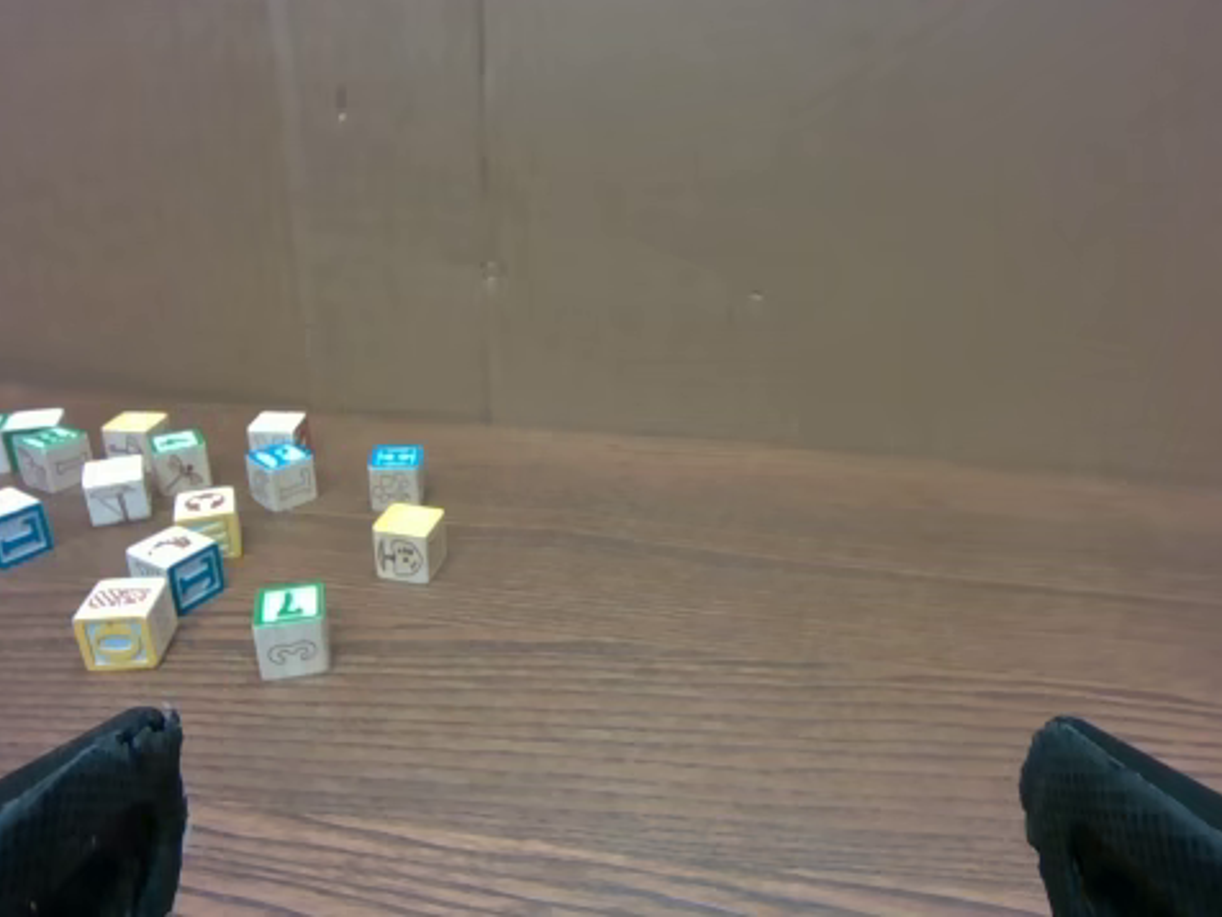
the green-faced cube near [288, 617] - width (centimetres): 3.1
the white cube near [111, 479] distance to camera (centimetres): 47.8
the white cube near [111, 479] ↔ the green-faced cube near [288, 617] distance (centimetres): 19.3
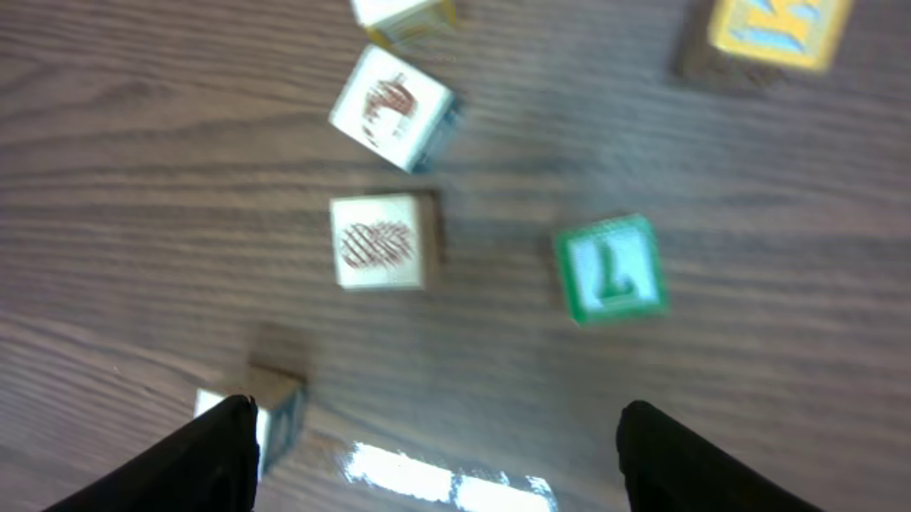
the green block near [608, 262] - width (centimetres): 2.9
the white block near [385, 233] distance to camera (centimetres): 15.4
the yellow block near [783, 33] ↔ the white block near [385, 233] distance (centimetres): 12.9
